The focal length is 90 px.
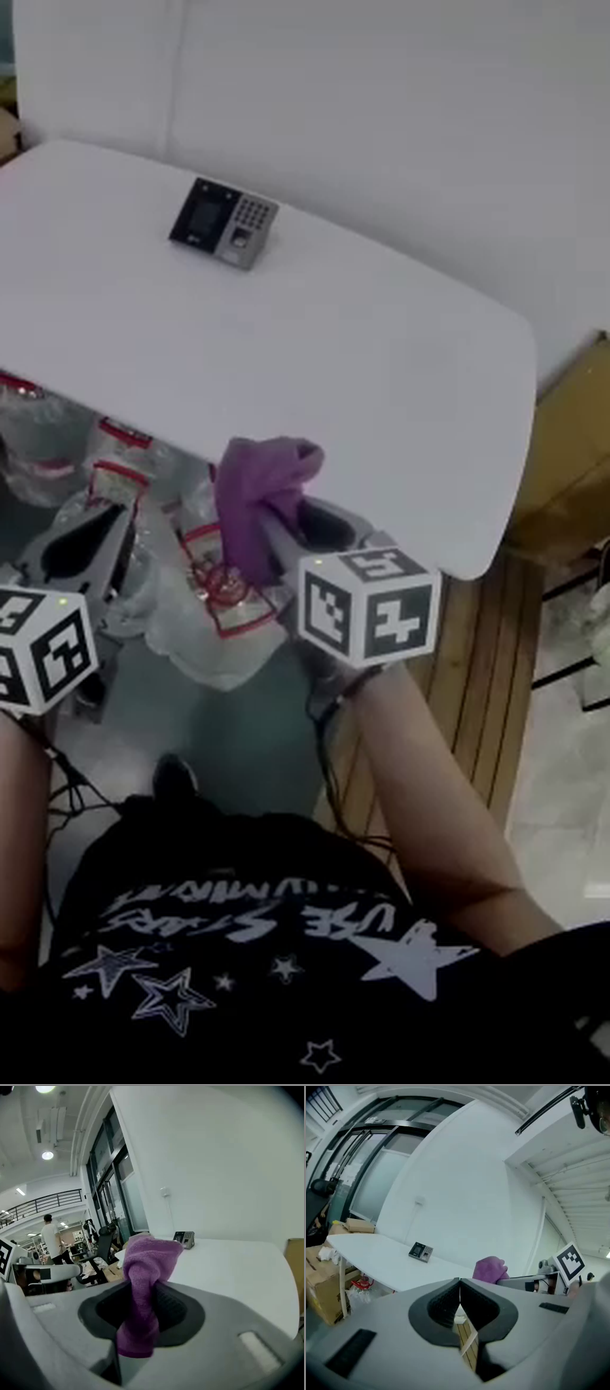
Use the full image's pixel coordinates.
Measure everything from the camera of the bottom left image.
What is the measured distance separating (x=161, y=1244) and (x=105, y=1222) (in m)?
3.517

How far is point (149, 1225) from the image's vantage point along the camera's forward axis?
124.1cm

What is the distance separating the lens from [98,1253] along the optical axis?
1454 mm

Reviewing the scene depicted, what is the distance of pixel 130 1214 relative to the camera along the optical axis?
204.8 centimetres

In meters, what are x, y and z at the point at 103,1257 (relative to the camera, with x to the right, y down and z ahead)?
(-0.811, 0.329, 1.344)

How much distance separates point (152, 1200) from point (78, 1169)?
5.644 metres

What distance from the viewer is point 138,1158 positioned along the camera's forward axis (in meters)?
0.946

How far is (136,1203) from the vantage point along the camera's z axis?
1.814 metres

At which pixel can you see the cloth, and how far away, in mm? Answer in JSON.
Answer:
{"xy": [145, 1288], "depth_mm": 90}

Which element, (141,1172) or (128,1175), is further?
(128,1175)

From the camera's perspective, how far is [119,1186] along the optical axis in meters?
1.827

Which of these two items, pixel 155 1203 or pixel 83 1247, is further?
pixel 83 1247

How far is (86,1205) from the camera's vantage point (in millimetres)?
4058

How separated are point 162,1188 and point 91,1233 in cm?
372.6

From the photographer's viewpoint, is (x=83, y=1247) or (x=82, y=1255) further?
(x=83, y=1247)

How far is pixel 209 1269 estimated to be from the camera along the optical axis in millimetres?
379

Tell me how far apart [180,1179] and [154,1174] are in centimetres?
34.2

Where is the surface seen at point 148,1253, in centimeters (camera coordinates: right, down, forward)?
(-0.4, 1.7, 10.1)
